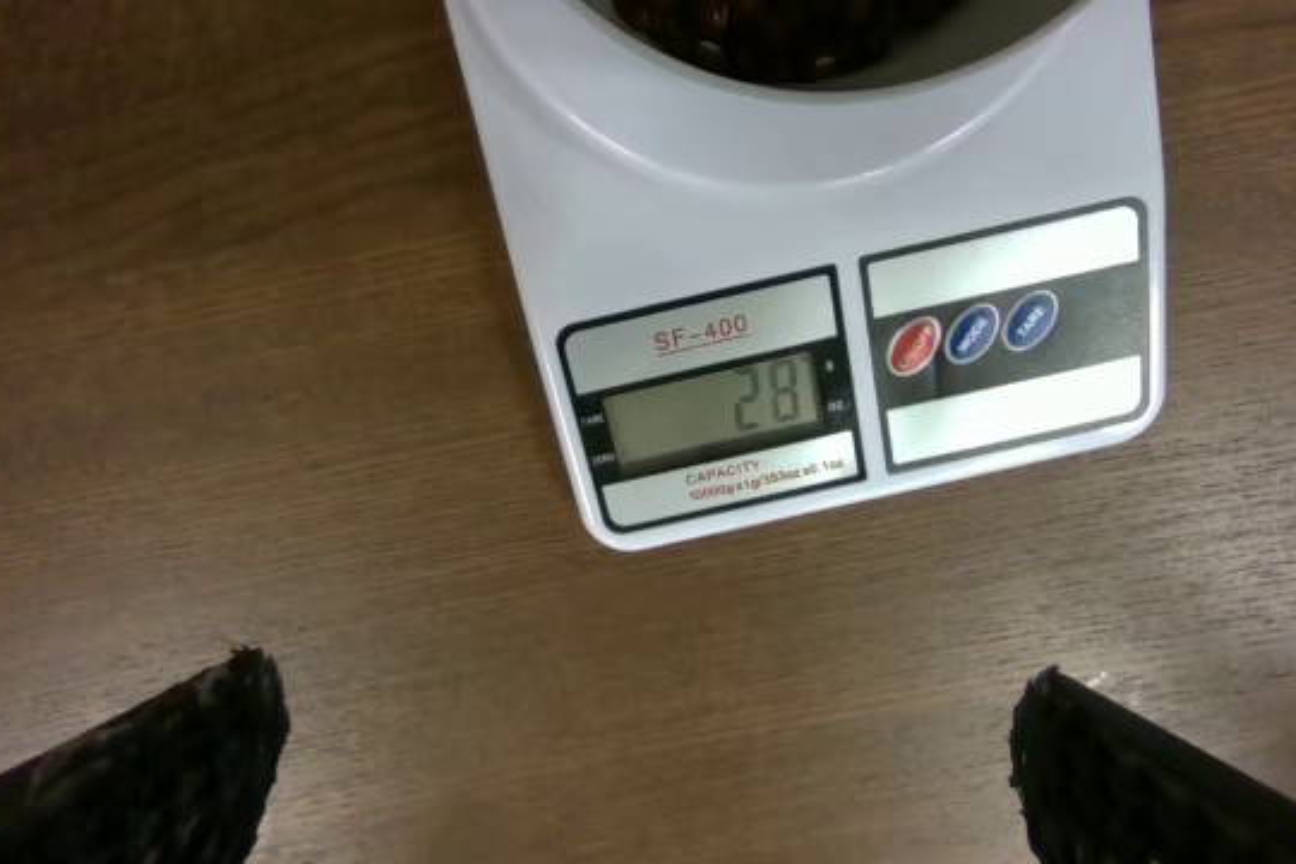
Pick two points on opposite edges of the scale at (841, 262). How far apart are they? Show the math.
Real size: about 15.4 cm
Edges: (516, 275), (1161, 266)
Size in pixels = sqrt((1161 - 516)^2 + (275 - 266)^2) = 645 px
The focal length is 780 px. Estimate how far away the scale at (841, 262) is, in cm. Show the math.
Depth = focal length * real size / size in pixels = 780 * 15.4 / 645 = 18.6 cm
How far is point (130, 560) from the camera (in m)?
0.220
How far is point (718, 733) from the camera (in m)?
0.232
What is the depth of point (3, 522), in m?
0.218
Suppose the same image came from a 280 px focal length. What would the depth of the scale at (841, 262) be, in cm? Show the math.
Depth = focal length * real size / size in pixels = 280 * 15.4 / 645 = 6.7 cm
